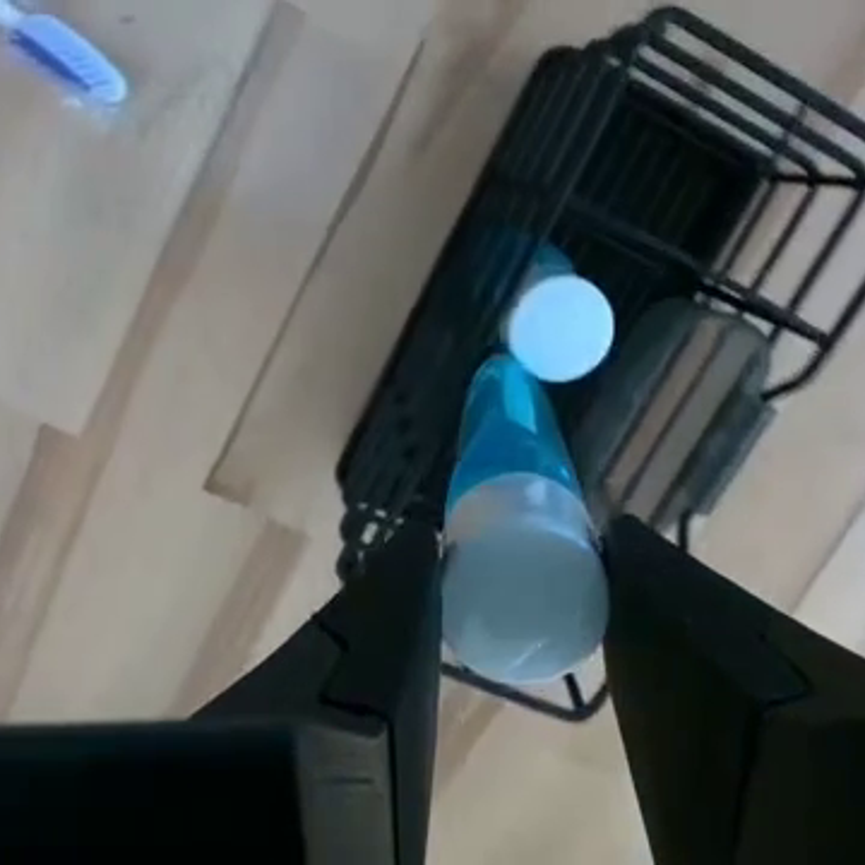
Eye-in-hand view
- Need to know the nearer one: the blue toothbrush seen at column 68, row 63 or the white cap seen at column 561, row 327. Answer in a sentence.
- The white cap is closest.
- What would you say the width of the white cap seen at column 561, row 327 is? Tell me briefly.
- 2.3 centimetres wide.
